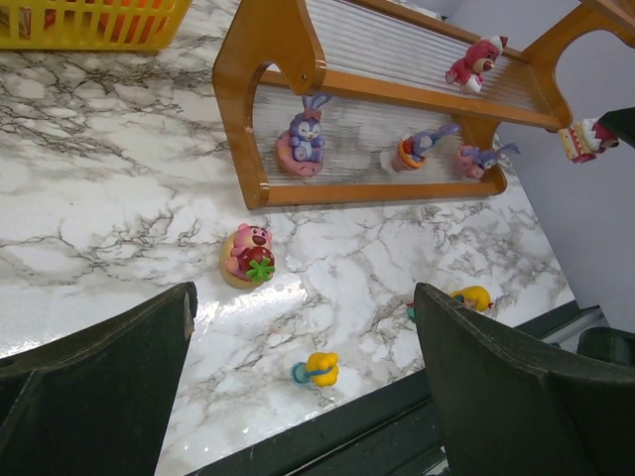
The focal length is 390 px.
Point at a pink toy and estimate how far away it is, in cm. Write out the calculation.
Position in the image: (479, 59)
Endpoints: (466, 52), (490, 69)
Apparent span = sqrt((490 - 466)**2 + (69 - 52)**2) = 29 px
True span ~ 3.3 cm
Distance from the camera = focal length * true span / apparent span = 390 * 3.3 / 29 = 44.4 cm
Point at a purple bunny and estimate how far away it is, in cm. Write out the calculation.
Position in the image: (305, 141)
Endpoints: (289, 124), (321, 129)
Apparent span = sqrt((321 - 289)**2 + (129 - 124)**2) = 32 px
True span ~ 3.6 cm
Distance from the camera = focal length * true span / apparent span = 390 * 3.6 / 32 = 43.9 cm
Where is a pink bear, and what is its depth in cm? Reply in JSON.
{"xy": [250, 237], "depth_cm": 37.4}
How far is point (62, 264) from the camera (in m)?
0.31
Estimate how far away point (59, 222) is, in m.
0.32
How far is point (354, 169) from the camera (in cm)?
54.3
